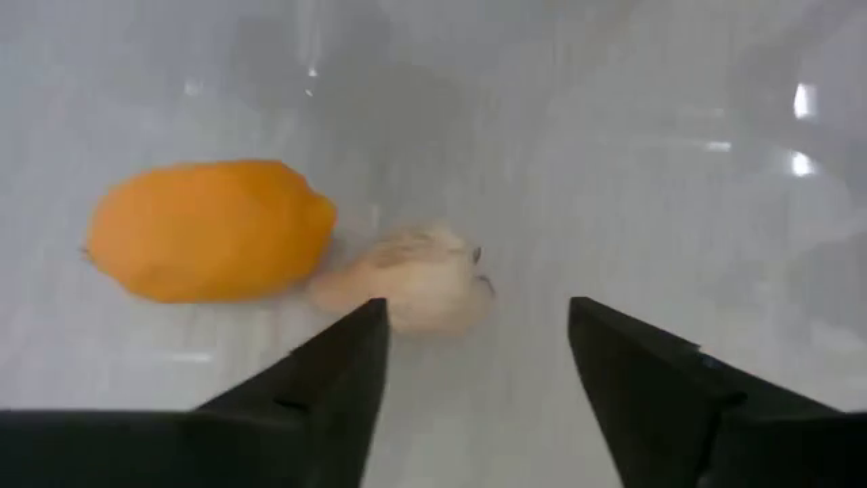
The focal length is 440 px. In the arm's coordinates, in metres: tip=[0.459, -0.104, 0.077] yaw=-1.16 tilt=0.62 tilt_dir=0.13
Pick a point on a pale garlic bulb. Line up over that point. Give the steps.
Pale garlic bulb: pixel (408, 277)
Where the gripper would land: (432, 337)
Error right in the picture ≈ -0.013 m
Error up in the picture ≈ 0.017 m
Picture right, in the arm's axes = (cos(yaw), sin(yaw)) = (cos(-1.16), sin(-1.16)) = (0.399, -0.917)
Picture up, in the arm's axes = (-sin(yaw), cos(yaw)) = (0.917, 0.399)
Move = error right × picture right + error up × picture up = -0.013 × (0.399, -0.917) + 0.017 × (0.917, 0.399) = (0.010, 0.019) m
Target = tip + move = (0.459, -0.104) + (0.010, 0.019) = (0.469, -0.085) m
Length of the move = √(0.010² + 0.019²) = 0.021 m
Already lined up (within 0.02 m)? 0.021 ≥ 0.02, so no
